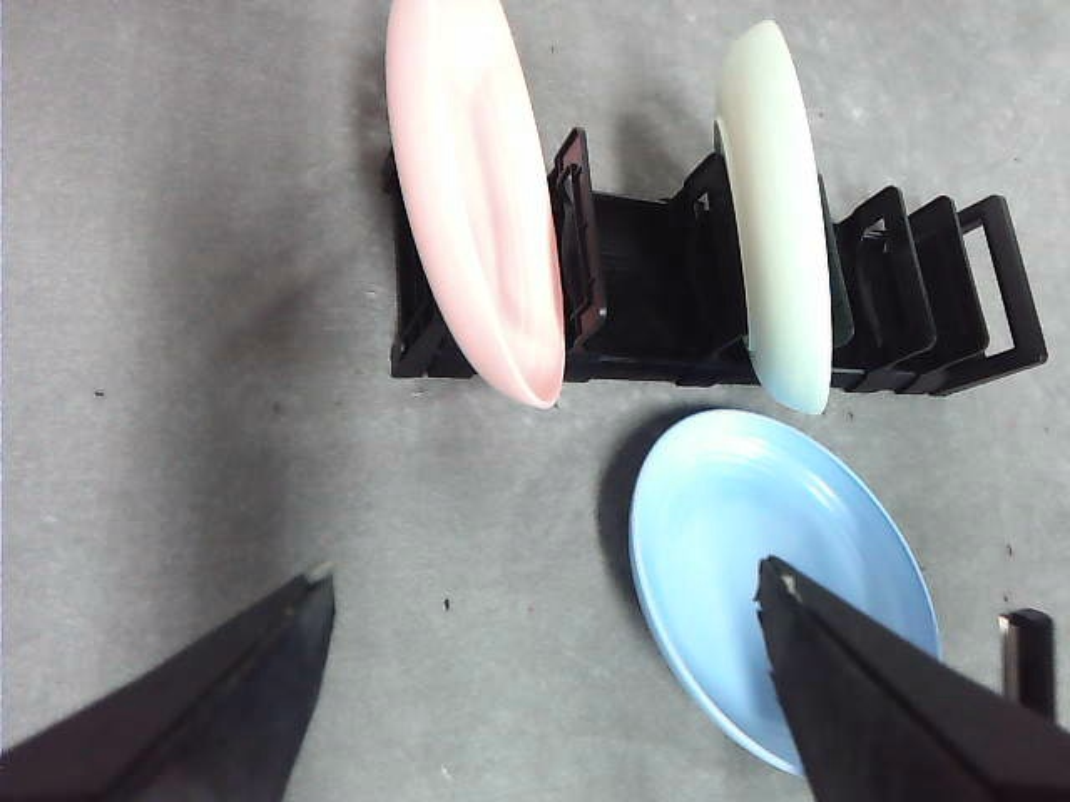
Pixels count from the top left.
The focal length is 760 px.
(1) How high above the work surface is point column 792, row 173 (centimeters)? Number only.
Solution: 15.5
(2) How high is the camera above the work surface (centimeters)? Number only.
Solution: 36.6
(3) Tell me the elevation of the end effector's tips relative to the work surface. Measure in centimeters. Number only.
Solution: 25.0
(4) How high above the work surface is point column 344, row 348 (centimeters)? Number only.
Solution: 0.0
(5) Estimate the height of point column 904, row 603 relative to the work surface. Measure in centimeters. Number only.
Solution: 3.9
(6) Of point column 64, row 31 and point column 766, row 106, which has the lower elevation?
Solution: point column 64, row 31
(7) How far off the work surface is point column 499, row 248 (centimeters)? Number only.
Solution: 6.5
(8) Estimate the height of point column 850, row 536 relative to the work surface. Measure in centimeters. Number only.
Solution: 2.3
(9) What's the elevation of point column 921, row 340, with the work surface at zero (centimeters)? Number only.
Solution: 6.7
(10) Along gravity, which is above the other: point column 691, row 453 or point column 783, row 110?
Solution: point column 783, row 110
